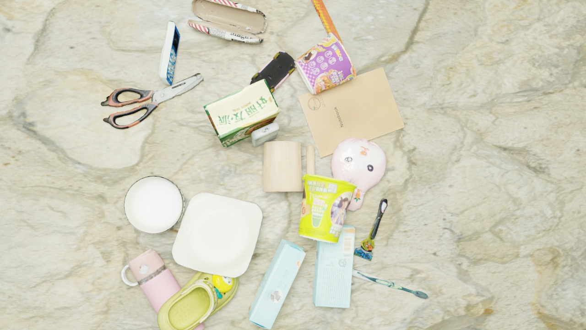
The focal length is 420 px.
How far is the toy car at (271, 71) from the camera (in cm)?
91.3
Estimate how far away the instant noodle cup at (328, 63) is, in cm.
89.2
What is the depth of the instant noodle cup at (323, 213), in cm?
83.9
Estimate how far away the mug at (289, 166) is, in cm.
89.3
